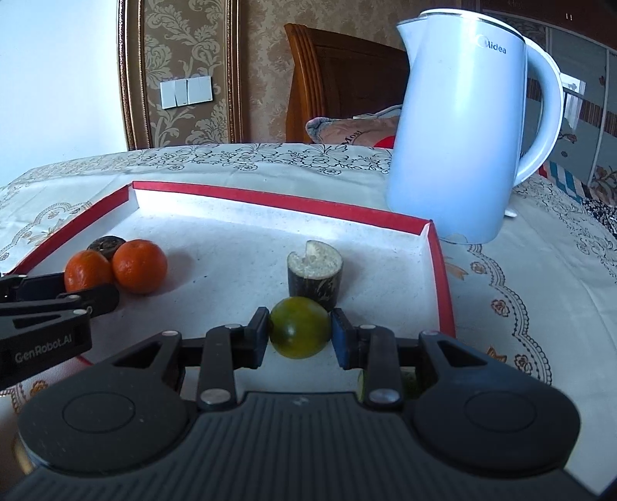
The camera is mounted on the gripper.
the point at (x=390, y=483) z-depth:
3.2 centimeters
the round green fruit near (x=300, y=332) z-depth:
12.4 centimeters
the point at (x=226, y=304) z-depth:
18.9 centimeters
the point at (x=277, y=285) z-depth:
20.4 centimeters
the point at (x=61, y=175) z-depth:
44.0 centimeters
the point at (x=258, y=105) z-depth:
102.8 centimeters
